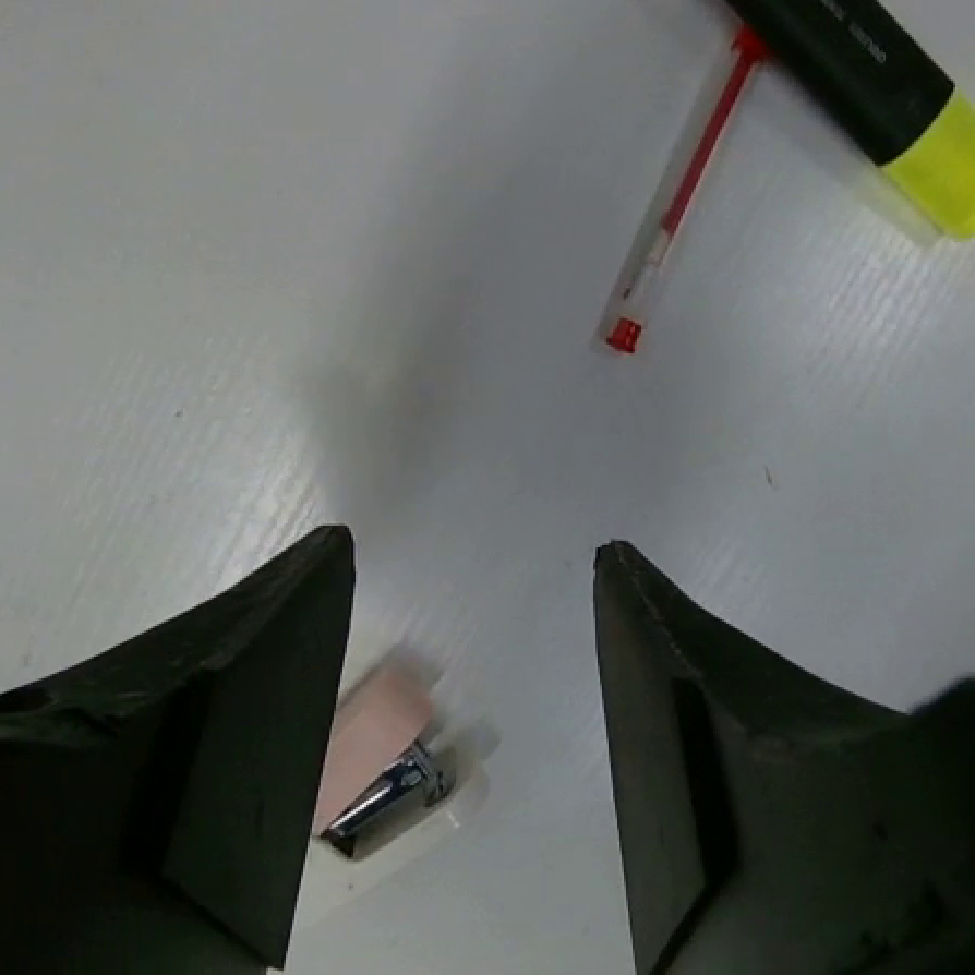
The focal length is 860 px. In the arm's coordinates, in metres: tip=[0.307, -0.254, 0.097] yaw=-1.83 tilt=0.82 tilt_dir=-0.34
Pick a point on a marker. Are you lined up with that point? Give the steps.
Marker: at (816, 16)
Where the gripper would land if lowered straight down: (456, 500)
Gap right in the picture ≈ 0.086 m
Gap up in the picture ≈ 0.120 m
Picture right, in the arm's axes = (cos(yaw), sin(yaw)) = (cos(-1.83), sin(-1.83)) = (-0.256, -0.967)
Picture up, in the arm's axes = (-sin(yaw), cos(yaw)) = (0.967, -0.256)
Move = gap right · picture right + gap up · picture up = 0.086 · (-0.256, -0.967) + 0.120 · (0.967, -0.256) = (0.094, -0.114) m
Target = tip + move = (0.307, -0.254) + (0.094, -0.114) = (0.401, -0.368) m
Distance to move = √(0.094² + (-0.114)²) = 0.148 m
Lined up (within 0.02 m)? 0.148 ≥ 0.02, so no
